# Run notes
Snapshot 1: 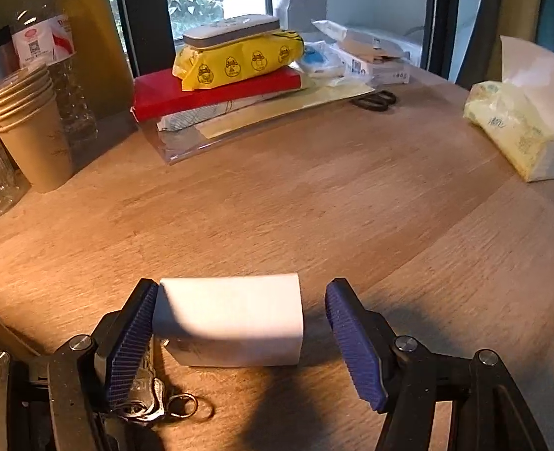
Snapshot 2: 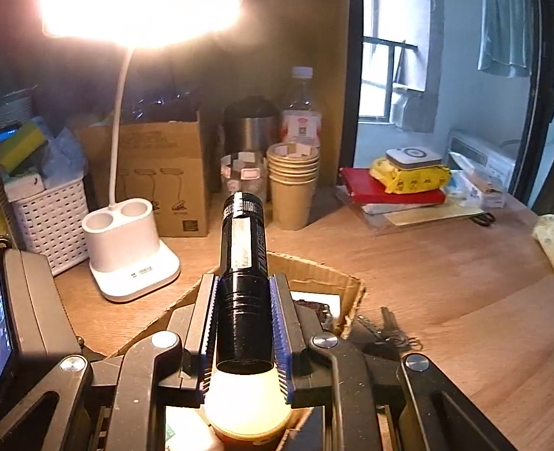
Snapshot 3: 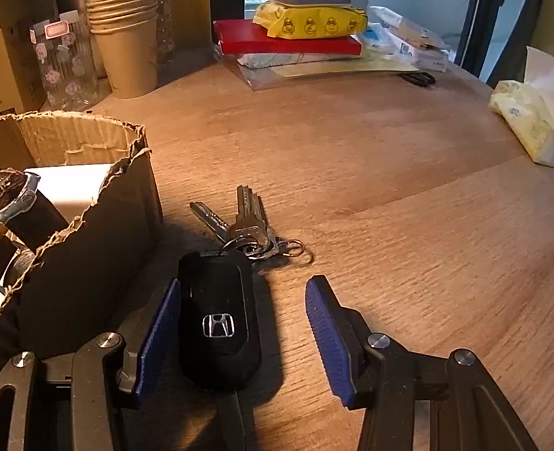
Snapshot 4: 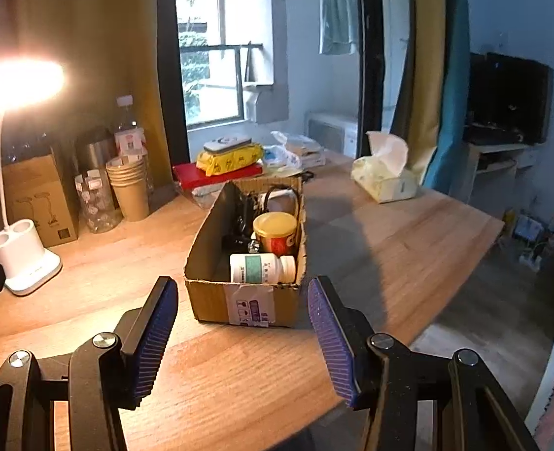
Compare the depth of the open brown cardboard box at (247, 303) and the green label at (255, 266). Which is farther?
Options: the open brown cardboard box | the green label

the green label

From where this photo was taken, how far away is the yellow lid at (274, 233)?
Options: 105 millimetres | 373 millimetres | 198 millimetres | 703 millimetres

373 millimetres

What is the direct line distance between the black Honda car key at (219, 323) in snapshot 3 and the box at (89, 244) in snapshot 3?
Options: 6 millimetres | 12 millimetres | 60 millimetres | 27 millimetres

60 millimetres

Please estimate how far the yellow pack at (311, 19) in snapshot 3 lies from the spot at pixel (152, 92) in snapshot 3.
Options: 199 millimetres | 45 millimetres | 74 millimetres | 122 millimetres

199 millimetres

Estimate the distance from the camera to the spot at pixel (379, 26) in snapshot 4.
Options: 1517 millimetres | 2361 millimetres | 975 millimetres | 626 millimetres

975 millimetres

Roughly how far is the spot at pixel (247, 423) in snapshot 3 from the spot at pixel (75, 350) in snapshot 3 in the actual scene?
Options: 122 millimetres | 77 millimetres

77 millimetres

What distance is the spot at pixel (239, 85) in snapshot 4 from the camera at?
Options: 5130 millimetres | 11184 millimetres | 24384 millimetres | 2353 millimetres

2353 millimetres

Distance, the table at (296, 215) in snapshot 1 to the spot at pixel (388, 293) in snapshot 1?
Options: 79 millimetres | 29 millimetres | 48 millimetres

79 millimetres

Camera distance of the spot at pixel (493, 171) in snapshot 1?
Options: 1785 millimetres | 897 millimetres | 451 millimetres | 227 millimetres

227 millimetres

